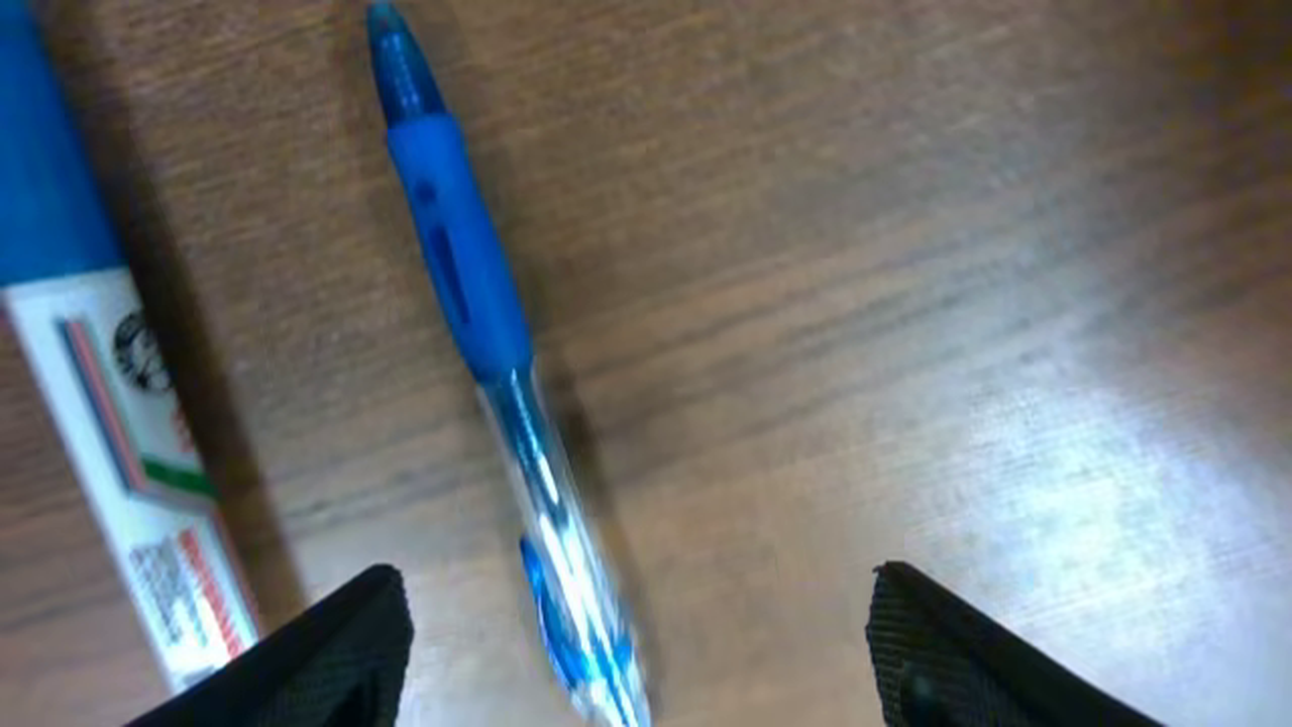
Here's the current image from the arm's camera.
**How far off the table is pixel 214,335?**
0.00 metres

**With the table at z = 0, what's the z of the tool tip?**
0.03 metres

